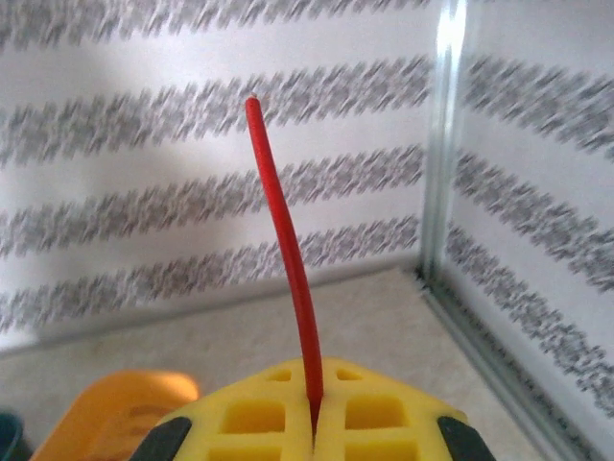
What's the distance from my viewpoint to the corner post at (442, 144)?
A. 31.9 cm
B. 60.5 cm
B.

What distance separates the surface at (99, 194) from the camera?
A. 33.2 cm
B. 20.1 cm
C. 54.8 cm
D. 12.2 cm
C.

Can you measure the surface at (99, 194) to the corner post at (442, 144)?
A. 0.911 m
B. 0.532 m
B.

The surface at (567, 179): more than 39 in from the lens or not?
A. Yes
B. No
B.

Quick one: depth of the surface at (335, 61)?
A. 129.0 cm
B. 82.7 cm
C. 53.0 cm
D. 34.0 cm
C.

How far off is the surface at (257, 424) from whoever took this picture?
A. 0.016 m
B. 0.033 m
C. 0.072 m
C.

